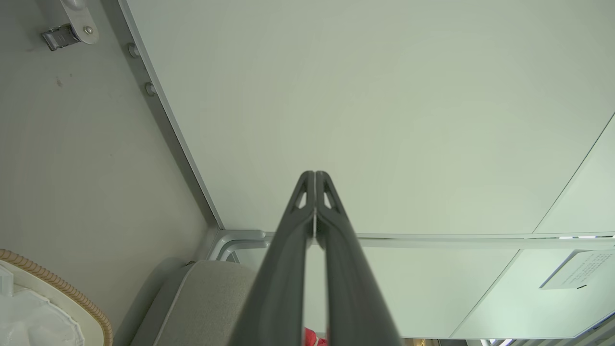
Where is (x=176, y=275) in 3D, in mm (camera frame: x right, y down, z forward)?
(-389, 323, 668)

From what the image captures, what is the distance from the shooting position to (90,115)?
47.5 cm

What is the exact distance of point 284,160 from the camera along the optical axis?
2.247ft

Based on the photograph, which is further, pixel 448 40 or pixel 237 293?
pixel 237 293

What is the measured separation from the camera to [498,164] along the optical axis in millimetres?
621

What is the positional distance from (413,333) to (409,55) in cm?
152.0

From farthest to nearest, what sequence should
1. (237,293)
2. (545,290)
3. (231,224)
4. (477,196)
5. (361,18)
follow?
(545,290) > (231,224) > (477,196) > (237,293) > (361,18)

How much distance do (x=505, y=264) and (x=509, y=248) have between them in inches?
5.57

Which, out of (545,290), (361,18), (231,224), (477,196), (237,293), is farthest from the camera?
(545,290)

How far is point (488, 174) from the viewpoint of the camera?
0.64m

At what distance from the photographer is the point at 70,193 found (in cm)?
43.4

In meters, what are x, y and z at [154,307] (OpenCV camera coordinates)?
(-0.405, 0.376, 0.590)

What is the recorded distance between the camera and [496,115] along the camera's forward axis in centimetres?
54.2

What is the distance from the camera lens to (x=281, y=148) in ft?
2.17

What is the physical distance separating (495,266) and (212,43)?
1.26 metres

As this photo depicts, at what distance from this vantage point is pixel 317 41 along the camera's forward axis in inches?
19.41

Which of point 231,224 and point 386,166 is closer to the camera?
point 386,166

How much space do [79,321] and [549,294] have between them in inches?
69.85

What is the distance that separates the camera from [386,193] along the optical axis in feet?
2.38

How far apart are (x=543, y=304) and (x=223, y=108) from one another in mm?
1787

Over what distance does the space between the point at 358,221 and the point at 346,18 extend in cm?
61.2

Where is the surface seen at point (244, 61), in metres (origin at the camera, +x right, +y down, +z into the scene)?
(-0.146, -0.238, 0.531)

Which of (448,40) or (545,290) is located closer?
(448,40)
